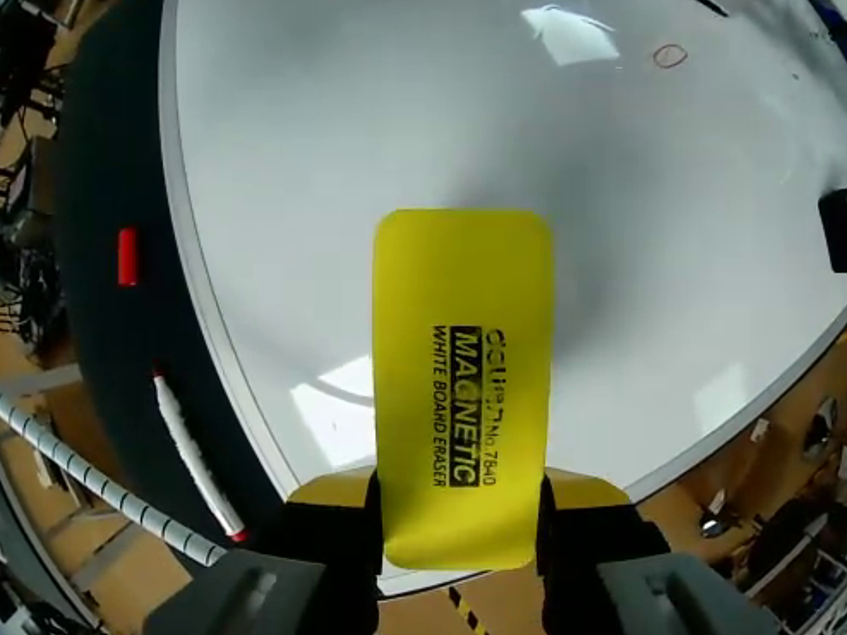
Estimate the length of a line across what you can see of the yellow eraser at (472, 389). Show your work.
Physical size ≈ 4.3 cm
Edge pixels: (375, 388), (547, 391)
Size in pixels = √((547 - 375)² + (391 - 388)²) = 172 px
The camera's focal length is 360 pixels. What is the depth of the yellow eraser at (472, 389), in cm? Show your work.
Distance = focal length · physical size / size in pixels = 360 · 4.3 / 172 = 9.0 cm
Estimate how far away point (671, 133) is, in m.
0.182
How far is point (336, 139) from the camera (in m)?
0.172
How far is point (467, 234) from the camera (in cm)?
8.8
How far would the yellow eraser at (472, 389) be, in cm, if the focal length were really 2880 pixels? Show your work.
Distance = focal length · physical size / size in pixels = 2880 · 4.3 / 172 = 72.0 cm
